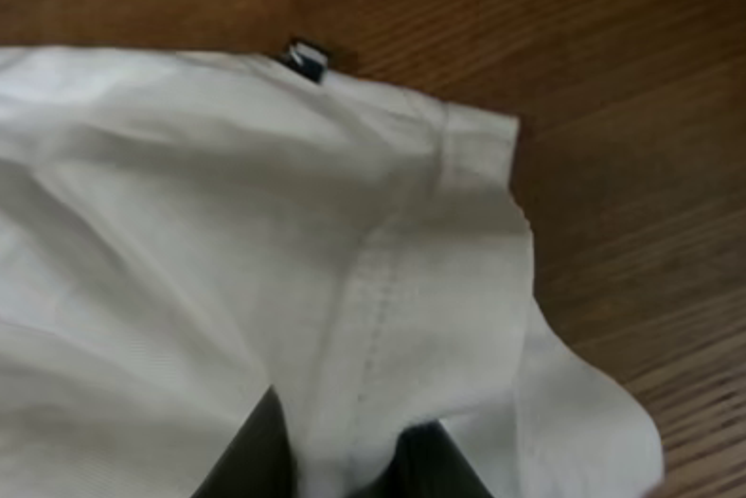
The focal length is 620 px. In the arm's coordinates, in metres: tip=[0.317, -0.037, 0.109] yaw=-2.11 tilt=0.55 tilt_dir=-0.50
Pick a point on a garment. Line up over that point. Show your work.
Garment: at (89, 239)
Spot straight below the gripper: (362, 320)
Offset right in the picture ≈ -0.075 m
Offset up in the picture ≈ 0.026 m
Picture right, in the arm's axes = (cos(yaw), sin(yaw)) = (cos(-2.11), sin(-2.11)) = (-0.513, -0.858)
Picture up, in the arm's axes = (-sin(yaw), cos(yaw)) = (0.858, -0.513)
Move = offset right × picture right + offset up × picture up = -0.075 × (-0.513, -0.858) + 0.026 × (0.858, -0.513) = (0.061, 0.051) m
Target = tip + move = (0.317, -0.037) + (0.061, 0.051) = (0.378, 0.014) m
Distance to move = √(0.061² + 0.051²) = 0.080 m
Already lined up (within 0.02 m)? 0.080 ≥ 0.02, so no
